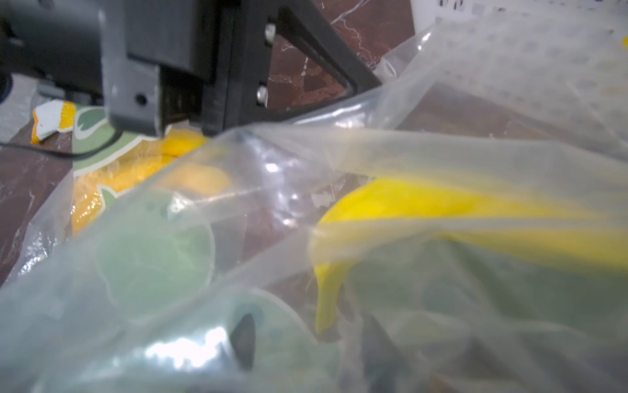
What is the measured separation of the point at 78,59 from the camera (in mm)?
75

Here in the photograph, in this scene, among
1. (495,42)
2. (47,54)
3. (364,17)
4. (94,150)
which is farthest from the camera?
(364,17)

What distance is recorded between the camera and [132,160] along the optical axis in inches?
7.36

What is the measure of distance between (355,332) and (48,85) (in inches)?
6.83

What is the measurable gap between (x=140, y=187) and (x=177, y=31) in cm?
16.2

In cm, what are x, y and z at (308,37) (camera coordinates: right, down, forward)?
(0.1, -6.6, 9.7)

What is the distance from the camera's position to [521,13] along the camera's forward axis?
0.110 metres

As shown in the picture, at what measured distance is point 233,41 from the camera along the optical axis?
0.081 metres

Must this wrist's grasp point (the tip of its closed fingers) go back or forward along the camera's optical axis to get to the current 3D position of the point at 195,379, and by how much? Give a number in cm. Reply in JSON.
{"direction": "forward", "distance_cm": 4.4}

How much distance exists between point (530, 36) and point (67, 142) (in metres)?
0.529

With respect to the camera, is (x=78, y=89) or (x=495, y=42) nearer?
(x=78, y=89)

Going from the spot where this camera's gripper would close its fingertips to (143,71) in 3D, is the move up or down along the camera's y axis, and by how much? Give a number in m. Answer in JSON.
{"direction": "up", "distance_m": 0.083}

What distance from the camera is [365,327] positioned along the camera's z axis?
0.126 m

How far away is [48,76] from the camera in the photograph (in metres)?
0.078

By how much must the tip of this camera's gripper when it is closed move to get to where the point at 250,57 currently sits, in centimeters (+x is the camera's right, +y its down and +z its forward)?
(-2.2, -10.1, -1.1)

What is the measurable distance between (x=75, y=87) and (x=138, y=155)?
0.118 metres

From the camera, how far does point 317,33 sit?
0.095 metres

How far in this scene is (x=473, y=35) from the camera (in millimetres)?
135

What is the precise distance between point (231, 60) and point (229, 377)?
0.099 meters

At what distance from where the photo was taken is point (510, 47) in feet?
0.420

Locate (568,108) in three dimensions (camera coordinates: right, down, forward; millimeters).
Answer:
(165, -53, 139)

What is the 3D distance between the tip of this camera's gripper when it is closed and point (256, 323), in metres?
0.066

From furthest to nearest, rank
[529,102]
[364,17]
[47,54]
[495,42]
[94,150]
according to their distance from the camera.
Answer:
1. [364,17]
2. [94,150]
3. [529,102]
4. [495,42]
5. [47,54]

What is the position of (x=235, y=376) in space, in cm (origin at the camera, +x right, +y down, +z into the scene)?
(-2.3, 5.2, 6.9)

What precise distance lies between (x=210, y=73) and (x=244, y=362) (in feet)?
0.319

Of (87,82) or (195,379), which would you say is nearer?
(87,82)

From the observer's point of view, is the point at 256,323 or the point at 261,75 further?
the point at 256,323
